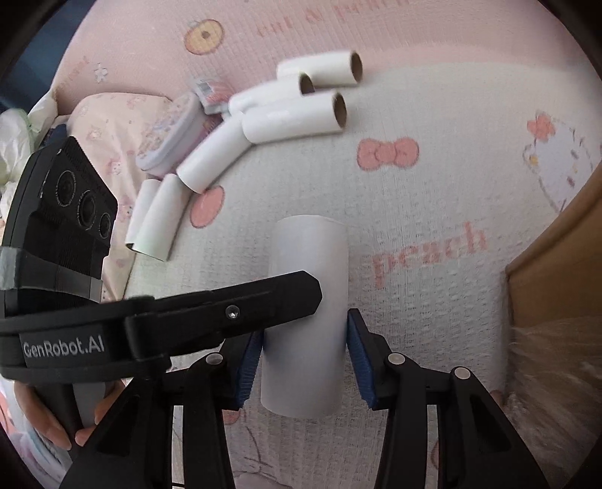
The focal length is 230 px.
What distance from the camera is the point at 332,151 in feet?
0.623

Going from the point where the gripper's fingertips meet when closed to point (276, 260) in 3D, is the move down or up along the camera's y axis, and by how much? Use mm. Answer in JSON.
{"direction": "up", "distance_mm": 33}

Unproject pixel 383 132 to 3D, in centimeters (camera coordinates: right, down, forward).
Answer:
(7.1, -10.5, 17.3)

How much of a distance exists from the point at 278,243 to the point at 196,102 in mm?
253

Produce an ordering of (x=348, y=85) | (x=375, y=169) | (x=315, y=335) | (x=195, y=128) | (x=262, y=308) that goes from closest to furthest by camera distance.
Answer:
(x=262, y=308) → (x=315, y=335) → (x=375, y=169) → (x=348, y=85) → (x=195, y=128)

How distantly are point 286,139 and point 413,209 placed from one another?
146 mm

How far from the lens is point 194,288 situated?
0.693 feet

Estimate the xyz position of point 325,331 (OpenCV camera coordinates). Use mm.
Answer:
(10, 35, 99)

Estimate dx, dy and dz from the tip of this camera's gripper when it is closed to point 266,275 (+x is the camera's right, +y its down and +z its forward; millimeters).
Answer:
(-30, -19, 53)

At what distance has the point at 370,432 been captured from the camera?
115mm

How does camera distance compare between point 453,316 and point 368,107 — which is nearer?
point 453,316

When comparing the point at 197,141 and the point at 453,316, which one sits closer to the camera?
the point at 453,316

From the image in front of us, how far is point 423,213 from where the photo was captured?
14.2 centimetres

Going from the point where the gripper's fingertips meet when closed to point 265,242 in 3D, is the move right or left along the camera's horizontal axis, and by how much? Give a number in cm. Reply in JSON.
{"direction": "left", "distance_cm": 3.2}

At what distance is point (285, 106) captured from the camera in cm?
18.5

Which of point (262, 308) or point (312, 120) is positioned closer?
point (262, 308)

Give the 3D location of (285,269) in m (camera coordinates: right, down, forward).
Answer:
(-0.008, 0.007, 0.107)

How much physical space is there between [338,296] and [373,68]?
0.274 metres

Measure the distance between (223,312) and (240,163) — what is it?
0.210 meters

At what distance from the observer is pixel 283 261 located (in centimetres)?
10.8

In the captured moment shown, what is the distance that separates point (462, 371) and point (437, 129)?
7.23 inches

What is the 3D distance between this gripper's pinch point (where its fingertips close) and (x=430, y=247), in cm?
9.1

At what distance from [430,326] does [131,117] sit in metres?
0.510

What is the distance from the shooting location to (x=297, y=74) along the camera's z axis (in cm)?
18.8

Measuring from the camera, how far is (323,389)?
3.76 inches

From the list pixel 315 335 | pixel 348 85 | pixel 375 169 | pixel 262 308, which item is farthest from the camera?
pixel 348 85

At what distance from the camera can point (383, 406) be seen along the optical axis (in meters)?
0.064
